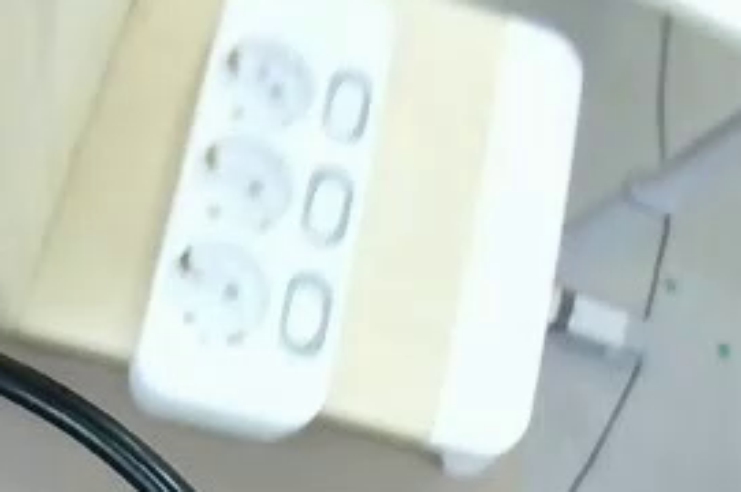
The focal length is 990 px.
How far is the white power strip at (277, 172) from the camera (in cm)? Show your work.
Real size: about 6.8 cm
Endpoints: (186, 151), (364, 193)
Size in pixels = sqrt((364 - 186)^2 + (193 - 151)^2) = 183 px
Distance from the camera = focal length * real size / size in pixels = 990 * 6.8 / 183 = 36.8 cm
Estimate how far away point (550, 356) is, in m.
1.41
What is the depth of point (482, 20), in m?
0.43
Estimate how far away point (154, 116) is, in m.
0.40
